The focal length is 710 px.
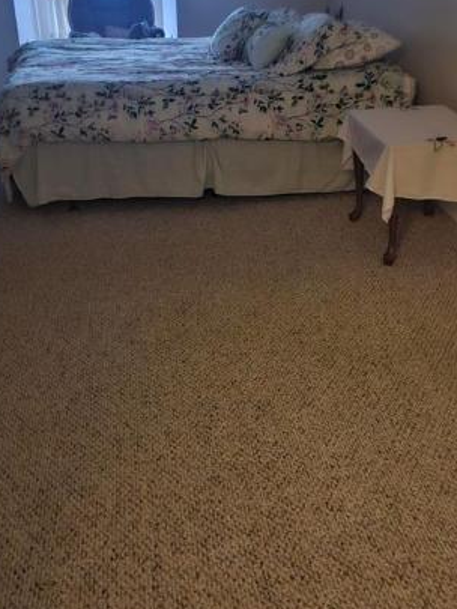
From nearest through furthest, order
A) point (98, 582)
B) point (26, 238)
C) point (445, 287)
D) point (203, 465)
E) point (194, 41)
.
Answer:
point (98, 582) < point (203, 465) < point (445, 287) < point (26, 238) < point (194, 41)

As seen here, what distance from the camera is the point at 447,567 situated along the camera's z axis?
1.48 meters

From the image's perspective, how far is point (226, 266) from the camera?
2764mm

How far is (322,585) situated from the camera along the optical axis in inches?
56.9

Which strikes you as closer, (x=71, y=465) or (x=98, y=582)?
(x=98, y=582)

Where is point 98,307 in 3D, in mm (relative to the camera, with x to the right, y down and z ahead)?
(-455, 8, 2489)

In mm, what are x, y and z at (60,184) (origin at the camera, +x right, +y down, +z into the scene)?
(-778, -560, 3271)

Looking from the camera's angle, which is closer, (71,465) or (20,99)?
(71,465)

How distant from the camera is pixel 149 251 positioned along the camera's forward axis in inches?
114

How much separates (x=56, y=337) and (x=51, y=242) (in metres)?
0.81

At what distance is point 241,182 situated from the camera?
11.0ft

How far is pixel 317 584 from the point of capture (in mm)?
1447

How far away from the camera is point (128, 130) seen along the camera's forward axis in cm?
315

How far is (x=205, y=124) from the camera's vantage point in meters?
3.17

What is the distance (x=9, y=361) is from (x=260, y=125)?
5.34ft

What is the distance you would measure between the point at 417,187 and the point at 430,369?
2.57 feet

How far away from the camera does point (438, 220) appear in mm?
3137

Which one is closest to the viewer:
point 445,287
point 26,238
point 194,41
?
point 445,287

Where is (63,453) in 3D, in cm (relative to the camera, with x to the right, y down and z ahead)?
(-41, 37, 181)

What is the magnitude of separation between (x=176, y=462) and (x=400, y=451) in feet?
1.82

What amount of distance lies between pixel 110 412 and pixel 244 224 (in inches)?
55.6

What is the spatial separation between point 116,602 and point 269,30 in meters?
2.89

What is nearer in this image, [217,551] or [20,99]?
[217,551]
